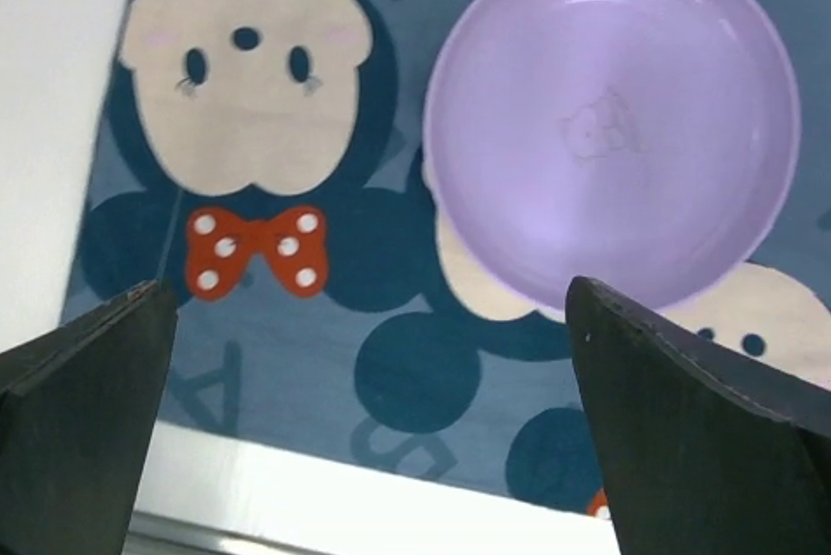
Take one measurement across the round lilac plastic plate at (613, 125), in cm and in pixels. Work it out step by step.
Actual size ~ 19.9 cm
Edges: (424, 126), (798, 119)
Size in the image = sqrt((798 - 424)**2 + (126 - 119)**2) = 374 px
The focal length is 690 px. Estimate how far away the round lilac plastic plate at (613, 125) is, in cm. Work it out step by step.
Distance from the camera = focal length * actual size / size in the image = 690 * 19.9 / 374 = 36.7 cm
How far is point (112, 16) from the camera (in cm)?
36.4
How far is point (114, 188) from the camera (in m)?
0.370
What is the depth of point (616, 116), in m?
0.377
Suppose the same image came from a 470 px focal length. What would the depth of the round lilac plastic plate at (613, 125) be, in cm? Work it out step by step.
Distance from the camera = focal length * actual size / size in the image = 470 * 19.9 / 374 = 25.0 cm
